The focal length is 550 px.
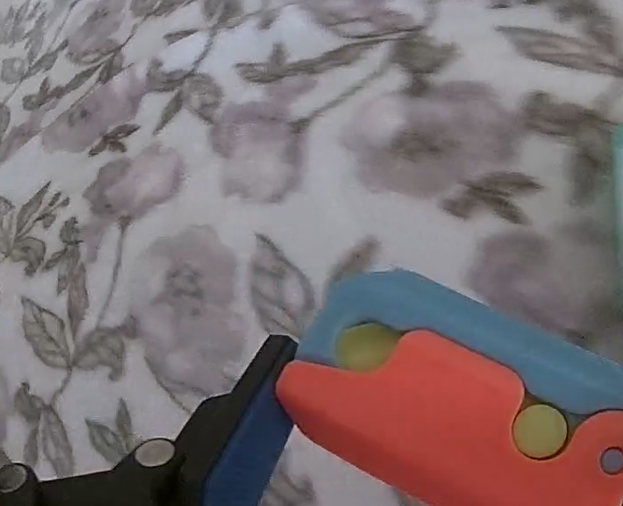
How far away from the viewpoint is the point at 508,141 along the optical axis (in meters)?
0.21

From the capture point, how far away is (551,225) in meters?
0.19

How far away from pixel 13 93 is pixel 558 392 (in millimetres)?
439

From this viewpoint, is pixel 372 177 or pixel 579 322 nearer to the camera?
pixel 579 322

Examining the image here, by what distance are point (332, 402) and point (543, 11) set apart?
222 mm

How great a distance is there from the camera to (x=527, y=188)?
0.20m

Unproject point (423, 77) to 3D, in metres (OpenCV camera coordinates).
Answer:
(0.050, -0.080, 0.238)

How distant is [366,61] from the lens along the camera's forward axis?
0.833 ft

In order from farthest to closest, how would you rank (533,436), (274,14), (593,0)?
1. (274,14)
2. (593,0)
3. (533,436)

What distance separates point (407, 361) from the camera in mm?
100

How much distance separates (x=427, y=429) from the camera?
93mm

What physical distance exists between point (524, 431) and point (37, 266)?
0.28 m

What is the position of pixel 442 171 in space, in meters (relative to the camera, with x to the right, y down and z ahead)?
(0.053, -0.033, 0.218)

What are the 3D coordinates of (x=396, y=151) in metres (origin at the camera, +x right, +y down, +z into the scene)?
(0.036, -0.043, 0.229)

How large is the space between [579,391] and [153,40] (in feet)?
1.08

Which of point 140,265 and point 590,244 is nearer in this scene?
point 590,244

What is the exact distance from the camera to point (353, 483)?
0.18 meters

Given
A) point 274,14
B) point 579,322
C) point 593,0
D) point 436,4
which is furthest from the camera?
point 274,14

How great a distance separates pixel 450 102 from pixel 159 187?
150mm

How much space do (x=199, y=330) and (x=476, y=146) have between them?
141 millimetres

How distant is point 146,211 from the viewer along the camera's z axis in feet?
0.89

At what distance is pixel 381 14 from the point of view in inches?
10.33

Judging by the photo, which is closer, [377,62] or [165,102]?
[377,62]
